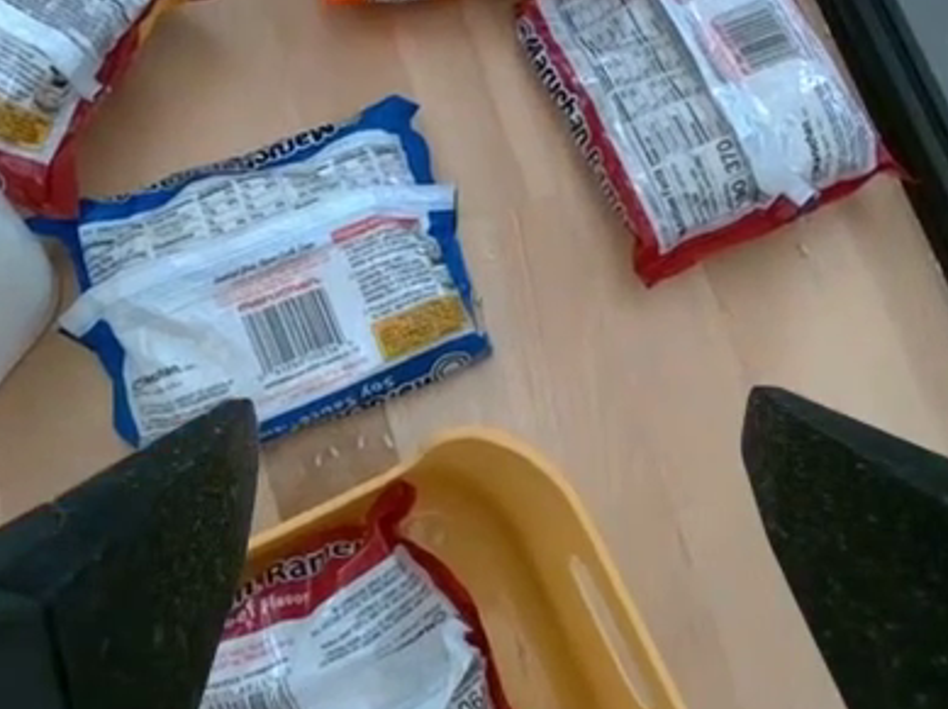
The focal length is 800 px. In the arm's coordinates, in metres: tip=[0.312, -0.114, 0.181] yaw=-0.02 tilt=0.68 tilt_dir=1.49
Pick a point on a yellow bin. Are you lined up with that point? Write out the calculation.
Yellow bin: pixel (503, 522)
Where the gripper would land if it went straight down: (426, 517)
Offset right in the picture ≈ 0.027 m
Offset up in the picture ≈ -0.002 m
Picture right, in the arm's axes = (cos(yaw), sin(yaw)) = (cos(-0.02), sin(-0.02)) = (1.000, -0.020)
Picture up, in the arm's axes = (-sin(yaw), cos(yaw)) = (0.020, 1.000)
Move = offset right · picture right + offset up · picture up = 0.027 · (1.000, -0.020) + (-0.002) · (0.020, 1.000) = (0.027, -0.003) m
Target = tip + move = (0.312, -0.114) + (0.027, -0.003) = (0.339, -0.117) m
Length of the move = √(0.027² + (-0.003)²) = 0.027 m
Lined up (within 0.02 m)? 0.027 ≥ 0.02, so no
